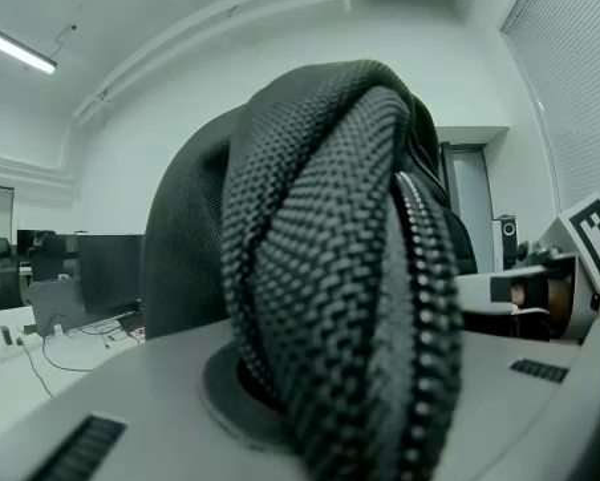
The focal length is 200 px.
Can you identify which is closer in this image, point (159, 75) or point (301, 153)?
point (301, 153)

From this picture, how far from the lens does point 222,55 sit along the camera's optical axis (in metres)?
1.313

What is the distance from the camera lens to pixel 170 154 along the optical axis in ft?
4.939

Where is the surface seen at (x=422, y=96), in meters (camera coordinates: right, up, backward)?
(0.758, 0.877, -0.904)

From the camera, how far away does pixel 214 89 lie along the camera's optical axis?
134.5 centimetres

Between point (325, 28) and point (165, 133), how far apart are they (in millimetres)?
1681

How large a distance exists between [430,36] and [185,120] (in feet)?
6.951

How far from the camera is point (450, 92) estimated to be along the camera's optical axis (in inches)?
33.18

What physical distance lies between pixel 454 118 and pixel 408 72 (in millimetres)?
442

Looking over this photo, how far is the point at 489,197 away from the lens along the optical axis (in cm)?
107.2

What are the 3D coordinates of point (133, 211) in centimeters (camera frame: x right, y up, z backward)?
(-166.0, 22.3, -169.7)

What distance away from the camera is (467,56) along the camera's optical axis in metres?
0.752

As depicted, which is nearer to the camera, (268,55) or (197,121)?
(268,55)

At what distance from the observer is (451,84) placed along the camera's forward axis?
2.725 ft

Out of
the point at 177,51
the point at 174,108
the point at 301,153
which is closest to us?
the point at 301,153

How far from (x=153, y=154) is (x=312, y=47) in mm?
1702

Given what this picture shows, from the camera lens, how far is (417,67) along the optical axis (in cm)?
88.4

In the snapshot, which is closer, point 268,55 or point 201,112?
point 268,55

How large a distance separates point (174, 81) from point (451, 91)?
248.1 centimetres

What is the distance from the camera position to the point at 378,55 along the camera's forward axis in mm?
948

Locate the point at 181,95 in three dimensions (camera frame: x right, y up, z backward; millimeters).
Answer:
(-1175, 1325, -1466)

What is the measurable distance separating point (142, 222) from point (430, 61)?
106.41 inches

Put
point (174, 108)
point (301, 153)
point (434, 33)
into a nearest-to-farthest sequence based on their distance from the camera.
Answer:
point (301, 153), point (434, 33), point (174, 108)
